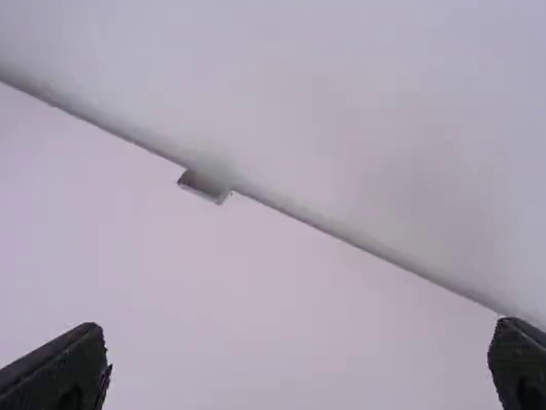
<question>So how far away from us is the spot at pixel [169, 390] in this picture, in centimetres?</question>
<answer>approx. 37 cm</answer>
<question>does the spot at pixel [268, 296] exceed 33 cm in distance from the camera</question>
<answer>yes</answer>
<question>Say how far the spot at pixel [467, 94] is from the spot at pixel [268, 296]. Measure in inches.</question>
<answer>approx. 11 in</answer>
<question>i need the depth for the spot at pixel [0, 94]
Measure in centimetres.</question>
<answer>approx. 54 cm</answer>
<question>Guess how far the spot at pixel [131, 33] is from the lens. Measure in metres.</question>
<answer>approx. 0.45 m</answer>
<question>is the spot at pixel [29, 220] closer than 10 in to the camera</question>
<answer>no</answer>
